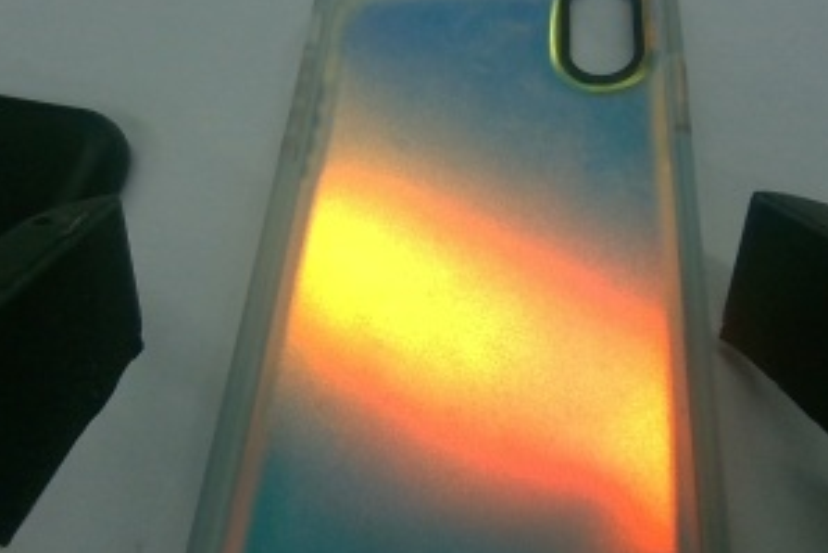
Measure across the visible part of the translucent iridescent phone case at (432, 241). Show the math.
Physical span ≈ 7.8 cm
Edge pixels: (265, 241), (693, 241)
Span in the image = 693 - 265 = 428 px
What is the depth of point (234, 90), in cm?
13.9
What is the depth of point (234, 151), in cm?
13.1
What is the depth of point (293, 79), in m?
0.137
